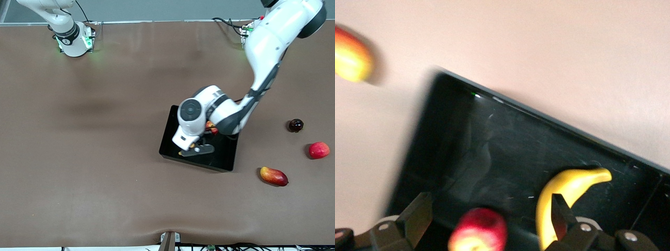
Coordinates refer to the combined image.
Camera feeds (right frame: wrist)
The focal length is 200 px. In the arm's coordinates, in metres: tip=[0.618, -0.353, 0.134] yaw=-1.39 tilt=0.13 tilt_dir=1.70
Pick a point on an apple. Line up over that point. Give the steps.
Apple: at (478, 230)
Spot straight below the gripper: (509, 161)
Offset right in the picture ~ -0.034 m
Offset up in the picture ~ -0.073 m
Picture right, in the arm's axes = (cos(yaw), sin(yaw)) = (cos(-1.39), sin(-1.39)) = (0.180, -0.984)
Picture up, in the arm's axes = (-sin(yaw), cos(yaw)) = (0.984, 0.180)
Move = offset right * picture right + offset up * picture up = -0.034 * (0.180, -0.984) + (-0.073) * (0.984, 0.180) = (-0.078, 0.020) m
Goal = tip + move = (0.618, -0.353) + (-0.078, 0.020) = (0.540, -0.333) m
Distance to move = sqrt((-0.078)**2 + 0.020**2) = 0.081 m
Already lined up (within 0.02 m)? 0.081 >= 0.02, so no
